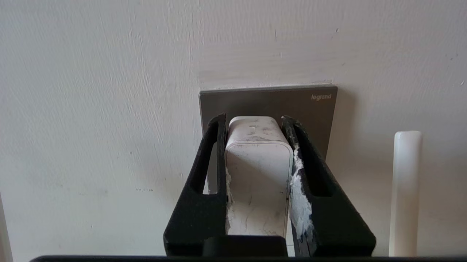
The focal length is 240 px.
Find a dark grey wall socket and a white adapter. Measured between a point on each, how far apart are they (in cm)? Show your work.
Dark grey wall socket: at (310, 105), depth ≈ 14.9 cm
White adapter: at (257, 164), depth ≈ 9.5 cm
Difference across the image ≈ 4.9 cm
Depth difference = 14.9 − 9.5 = 5.4 cm
Total distance = √(difference across the image² + depth difference²) = √(4.9² + 5.4²) = 7.3 cm
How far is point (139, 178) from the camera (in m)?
0.175
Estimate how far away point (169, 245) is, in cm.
6.2
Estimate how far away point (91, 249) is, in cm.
20.6
